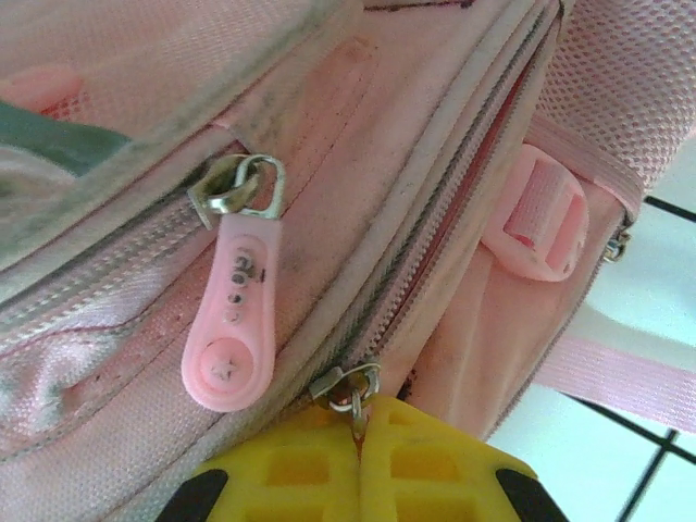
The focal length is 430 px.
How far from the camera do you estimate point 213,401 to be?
0.226ft

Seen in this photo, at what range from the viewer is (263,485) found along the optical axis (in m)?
0.060

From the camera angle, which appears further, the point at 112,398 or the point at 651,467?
the point at 651,467

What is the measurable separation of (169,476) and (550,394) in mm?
193

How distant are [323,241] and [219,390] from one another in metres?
0.035

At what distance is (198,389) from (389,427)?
0.034 metres

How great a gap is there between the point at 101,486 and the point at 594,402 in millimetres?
211

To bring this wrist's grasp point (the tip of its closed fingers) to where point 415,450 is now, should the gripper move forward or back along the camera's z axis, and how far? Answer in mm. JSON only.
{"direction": "back", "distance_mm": 23}

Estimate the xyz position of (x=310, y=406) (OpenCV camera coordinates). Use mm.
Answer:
(-7, 27, 84)

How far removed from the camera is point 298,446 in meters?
0.071

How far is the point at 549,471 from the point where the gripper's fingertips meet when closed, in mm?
166

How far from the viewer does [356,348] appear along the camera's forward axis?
0.086m

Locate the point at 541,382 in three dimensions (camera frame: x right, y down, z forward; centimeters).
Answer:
(9.7, 5.8, 21.3)

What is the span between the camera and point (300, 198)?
0.303ft

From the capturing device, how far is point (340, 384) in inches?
3.35

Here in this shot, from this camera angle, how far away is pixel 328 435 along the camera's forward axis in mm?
74

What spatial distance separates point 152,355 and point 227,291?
0.022m

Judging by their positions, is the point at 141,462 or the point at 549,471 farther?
the point at 549,471

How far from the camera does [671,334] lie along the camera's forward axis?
7.87 inches

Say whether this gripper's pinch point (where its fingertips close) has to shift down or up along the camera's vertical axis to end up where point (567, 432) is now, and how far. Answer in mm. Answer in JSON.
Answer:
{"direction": "down", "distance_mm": 47}

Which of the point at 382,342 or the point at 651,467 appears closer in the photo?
the point at 382,342

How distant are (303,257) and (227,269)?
0.055 feet

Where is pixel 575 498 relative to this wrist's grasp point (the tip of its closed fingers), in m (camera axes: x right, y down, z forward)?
(0.108, 0.078, 0.113)

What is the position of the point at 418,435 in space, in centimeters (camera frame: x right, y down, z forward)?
(1.2, 2.9, 7.3)

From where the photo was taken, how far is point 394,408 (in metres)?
0.084
